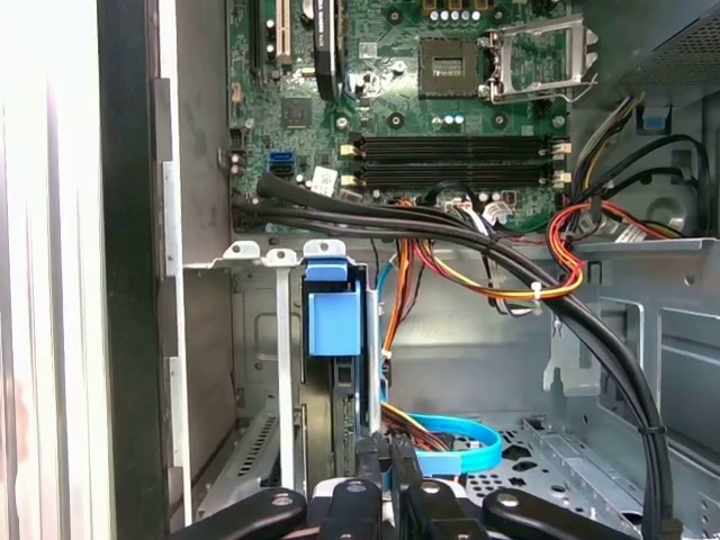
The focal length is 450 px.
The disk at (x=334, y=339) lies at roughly 186 mm from the camera.
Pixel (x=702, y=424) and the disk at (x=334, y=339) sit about 197 mm from each other.
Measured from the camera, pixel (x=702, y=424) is 226 mm away.
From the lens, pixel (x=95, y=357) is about 341 mm away.
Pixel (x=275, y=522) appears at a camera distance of 97 mm.
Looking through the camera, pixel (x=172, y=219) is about 174 mm away.
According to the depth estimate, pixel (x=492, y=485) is 257 mm from the camera.
